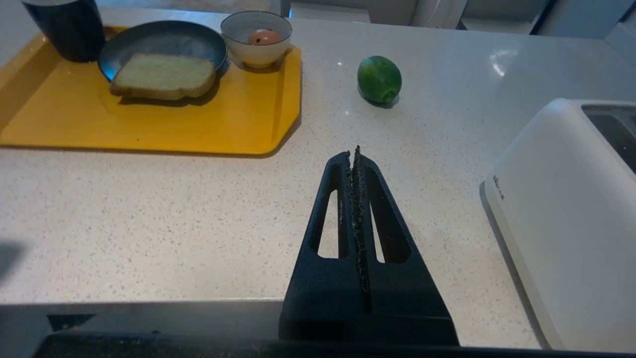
Input: Find the distance between the yellow tray located at (60, 110) and the camera. Measure in cm. No need to be exact.
Output: approximately 45 centimeters
Input: For my lab report, what is the width of the lime located at (378, 71)? Measure in cm. No need to be exact.
Output: approximately 7 centimeters
Input: Next: the bread located at (171, 77) or the black plate located at (169, 38), which is closer to the camera?
Output: the bread
